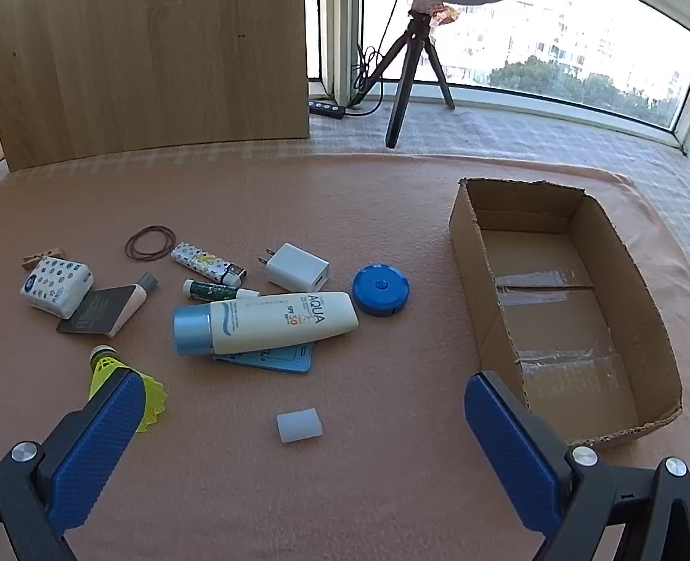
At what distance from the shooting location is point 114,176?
1.460 ft

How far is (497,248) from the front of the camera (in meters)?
0.376

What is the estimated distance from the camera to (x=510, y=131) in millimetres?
563

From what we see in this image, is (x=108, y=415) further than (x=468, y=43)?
No

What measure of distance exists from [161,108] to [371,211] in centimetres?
33.1

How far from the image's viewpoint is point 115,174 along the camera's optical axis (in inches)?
17.61

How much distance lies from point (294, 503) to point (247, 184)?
348mm

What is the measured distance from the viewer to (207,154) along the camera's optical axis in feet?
1.569

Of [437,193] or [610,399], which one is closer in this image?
[610,399]

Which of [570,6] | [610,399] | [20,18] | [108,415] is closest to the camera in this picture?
[108,415]

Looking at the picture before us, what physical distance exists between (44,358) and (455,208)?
425 mm

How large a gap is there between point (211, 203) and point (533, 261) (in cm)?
36.2

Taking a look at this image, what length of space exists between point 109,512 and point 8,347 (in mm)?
209

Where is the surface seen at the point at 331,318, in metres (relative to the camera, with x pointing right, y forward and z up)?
(-0.010, 0.295, -0.029)

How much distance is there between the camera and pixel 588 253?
1.182 feet

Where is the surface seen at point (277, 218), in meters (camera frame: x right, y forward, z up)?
(-0.071, 0.396, 0.066)

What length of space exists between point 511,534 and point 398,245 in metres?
0.285

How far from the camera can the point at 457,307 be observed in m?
0.334

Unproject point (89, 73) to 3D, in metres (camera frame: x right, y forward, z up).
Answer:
(-0.359, 0.394, 0.296)

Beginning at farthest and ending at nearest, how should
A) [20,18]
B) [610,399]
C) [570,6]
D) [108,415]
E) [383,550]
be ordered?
[570,6] > [20,18] > [610,399] > [383,550] > [108,415]

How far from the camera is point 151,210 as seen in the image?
400mm

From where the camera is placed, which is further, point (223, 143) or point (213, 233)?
point (223, 143)

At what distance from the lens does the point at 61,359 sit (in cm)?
27.2
